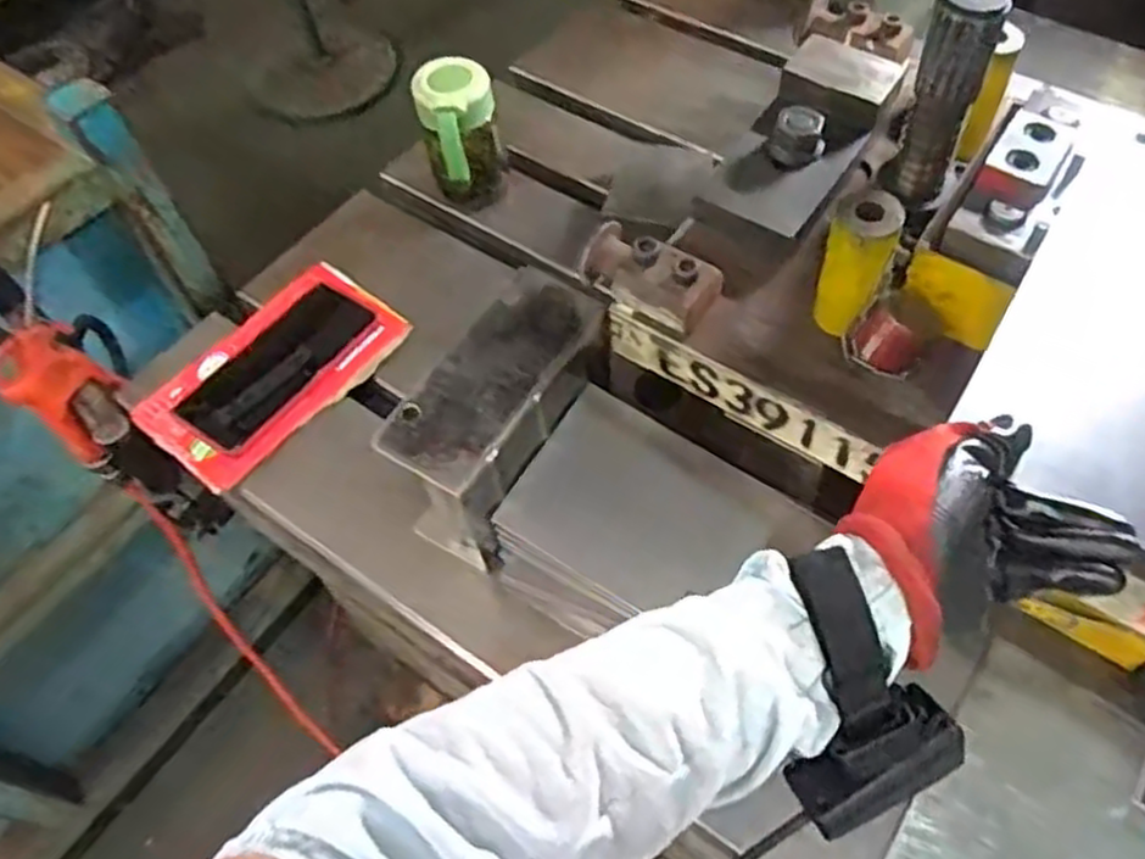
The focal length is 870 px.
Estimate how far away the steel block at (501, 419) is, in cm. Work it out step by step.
Edge pixels: (546, 275), (419, 536)
Physical size ≈ 19.9 cm
Size in pixels = √((546 − 419)² + (536 − 275)²) = 290 px
Depth = focal length × physical size / size in pixels = 870 × 19.9 / 290 = 59.7 cm
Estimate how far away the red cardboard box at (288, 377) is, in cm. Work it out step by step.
Edge pixels: (174, 459), (374, 295)
Physical size ≈ 21.0 cm
Size in pixels = √((374 − 174)² + (459 − 295)²) = 259 px
Depth = focal length × physical size / size in pixels = 870 × 21.0 / 259 = 70.5 cm
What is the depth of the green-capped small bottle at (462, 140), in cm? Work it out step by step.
Edge pixels: (445, 56), (474, 206)
Physical size ≈ 13.6 cm
Size in pixels = √((474 − 445)² + (206 − 56)²) = 153 px
Depth = focal length × physical size / size in pixels = 870 × 13.6 / 153 = 77.3 cm
